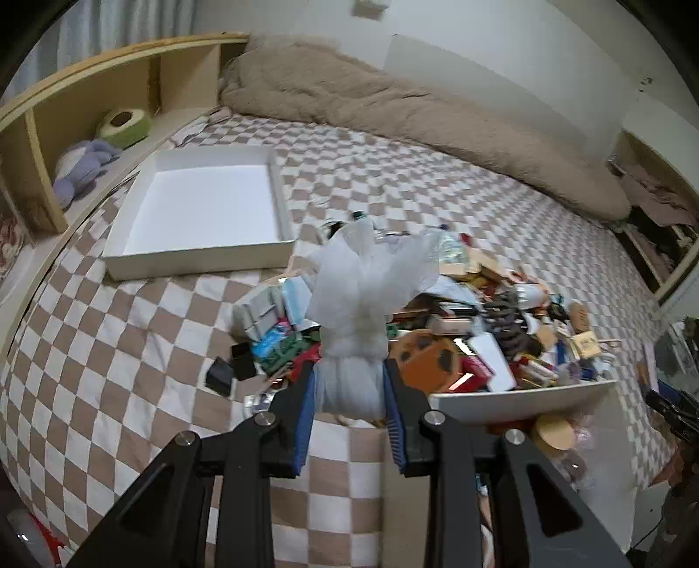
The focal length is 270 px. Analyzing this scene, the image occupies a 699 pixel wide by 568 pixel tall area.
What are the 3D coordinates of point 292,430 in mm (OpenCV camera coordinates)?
(-16, 39, 73)

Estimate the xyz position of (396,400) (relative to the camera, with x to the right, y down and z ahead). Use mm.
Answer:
(17, 34, 86)

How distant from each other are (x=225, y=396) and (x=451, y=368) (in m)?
0.254

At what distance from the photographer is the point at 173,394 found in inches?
8.66

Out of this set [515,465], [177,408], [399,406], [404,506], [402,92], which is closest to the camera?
[515,465]

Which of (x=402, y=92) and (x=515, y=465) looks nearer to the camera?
(x=515, y=465)

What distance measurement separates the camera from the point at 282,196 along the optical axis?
1.345 feet

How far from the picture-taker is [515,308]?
326 mm

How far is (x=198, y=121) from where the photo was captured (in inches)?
21.50

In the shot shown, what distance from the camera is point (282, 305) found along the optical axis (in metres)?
0.301

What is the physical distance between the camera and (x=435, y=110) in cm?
75.5

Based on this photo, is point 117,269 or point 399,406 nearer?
point 399,406

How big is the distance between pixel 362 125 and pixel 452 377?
31.97 inches

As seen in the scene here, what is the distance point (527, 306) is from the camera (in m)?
0.386

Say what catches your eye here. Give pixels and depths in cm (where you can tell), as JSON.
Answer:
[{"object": "checked bed", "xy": [130, 328], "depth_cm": 24.1}, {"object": "white box", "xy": [196, 218], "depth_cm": 37.7}, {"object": "white mesh bag", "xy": [362, 301]}]

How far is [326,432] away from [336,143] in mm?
708

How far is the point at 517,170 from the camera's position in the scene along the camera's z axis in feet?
2.589

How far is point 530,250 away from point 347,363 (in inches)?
25.96
